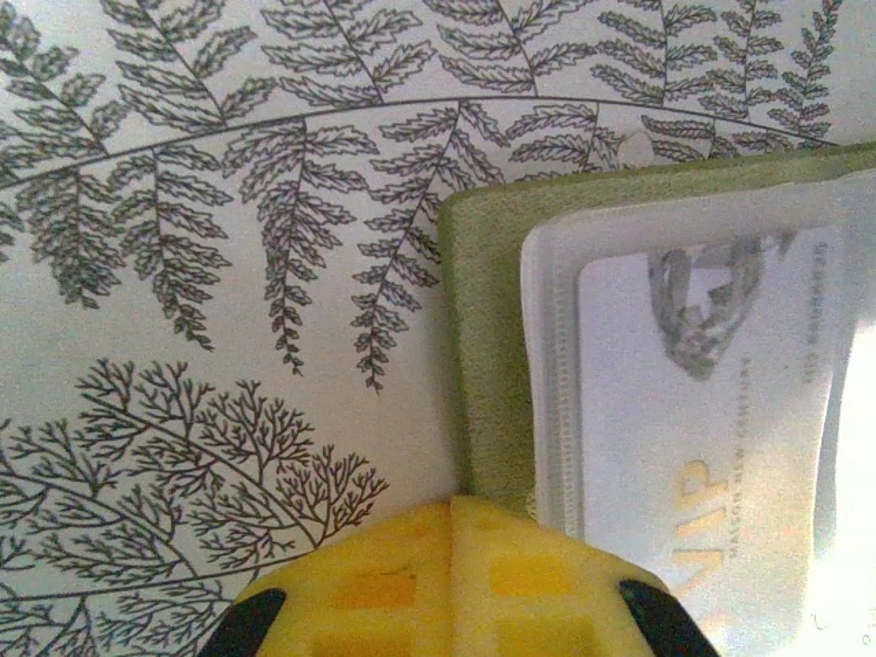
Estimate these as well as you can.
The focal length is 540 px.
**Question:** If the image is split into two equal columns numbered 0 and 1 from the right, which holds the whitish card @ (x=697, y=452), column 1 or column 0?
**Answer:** column 0

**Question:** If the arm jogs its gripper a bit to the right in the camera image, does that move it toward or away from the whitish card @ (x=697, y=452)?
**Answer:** toward

